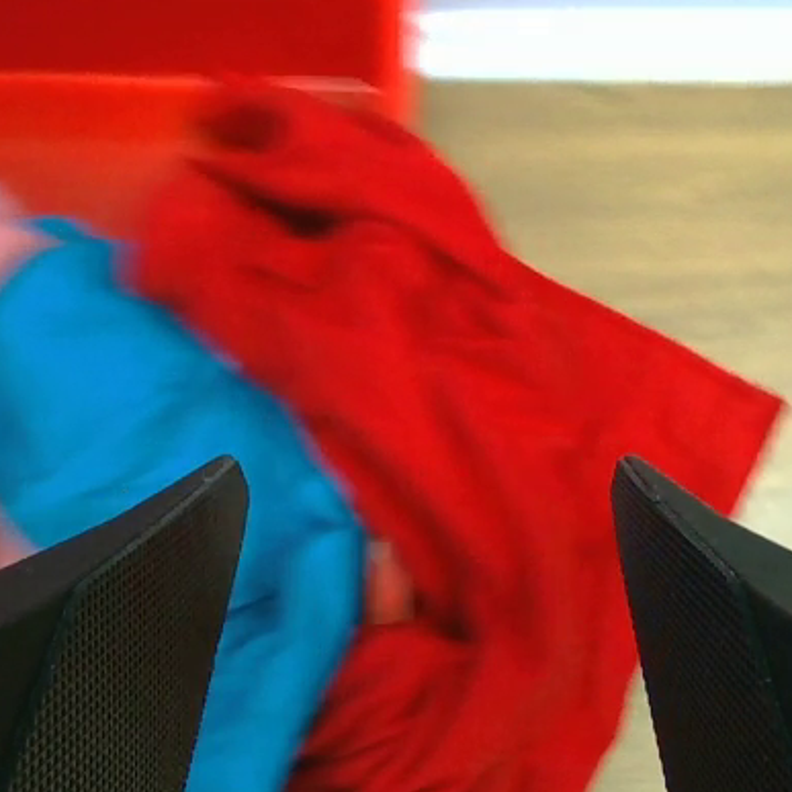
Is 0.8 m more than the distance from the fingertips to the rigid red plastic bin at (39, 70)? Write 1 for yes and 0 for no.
1
